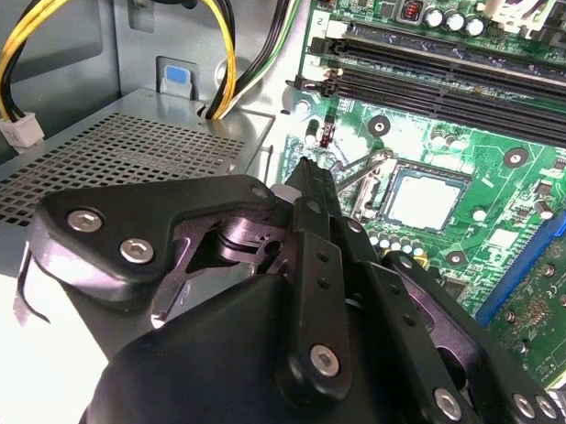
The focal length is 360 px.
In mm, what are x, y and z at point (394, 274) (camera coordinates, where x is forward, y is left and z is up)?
(105, -32, -18)

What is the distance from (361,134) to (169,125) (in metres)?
0.104

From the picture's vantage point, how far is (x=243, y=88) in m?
0.189

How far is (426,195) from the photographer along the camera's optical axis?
0.211 metres

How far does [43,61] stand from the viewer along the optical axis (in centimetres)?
15.9

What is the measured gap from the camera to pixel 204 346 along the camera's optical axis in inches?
2.56

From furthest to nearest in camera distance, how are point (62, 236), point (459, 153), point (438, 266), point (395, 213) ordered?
point (438, 266) → point (395, 213) → point (459, 153) → point (62, 236)

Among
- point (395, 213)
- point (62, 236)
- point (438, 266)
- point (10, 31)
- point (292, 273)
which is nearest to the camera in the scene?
point (62, 236)

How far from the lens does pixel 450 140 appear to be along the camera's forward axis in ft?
0.623

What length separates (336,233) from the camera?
125 mm

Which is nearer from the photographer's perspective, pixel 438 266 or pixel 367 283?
pixel 367 283

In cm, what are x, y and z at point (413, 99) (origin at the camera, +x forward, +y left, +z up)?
(18.2, -6.6, 5.7)

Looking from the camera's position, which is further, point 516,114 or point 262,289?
point 516,114

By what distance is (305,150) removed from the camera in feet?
0.704

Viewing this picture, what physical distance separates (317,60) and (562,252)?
16.6 centimetres

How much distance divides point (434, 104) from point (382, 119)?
27 millimetres

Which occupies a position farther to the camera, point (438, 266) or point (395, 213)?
point (438, 266)

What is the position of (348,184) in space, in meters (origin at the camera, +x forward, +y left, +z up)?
(0.220, -0.040, 0.017)

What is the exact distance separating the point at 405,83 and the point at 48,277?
6.74 inches

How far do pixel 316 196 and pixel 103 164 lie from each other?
0.088 m

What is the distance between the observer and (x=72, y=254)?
0.067m

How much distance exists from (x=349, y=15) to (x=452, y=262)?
16.6 cm

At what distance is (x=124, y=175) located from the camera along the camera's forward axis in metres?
0.144
